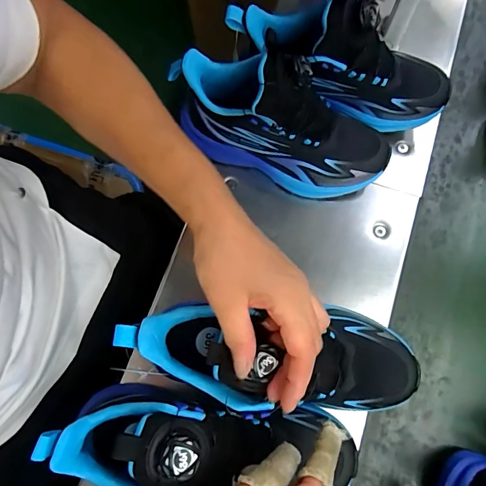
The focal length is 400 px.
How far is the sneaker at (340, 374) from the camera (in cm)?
32.8
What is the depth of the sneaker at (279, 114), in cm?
39.2
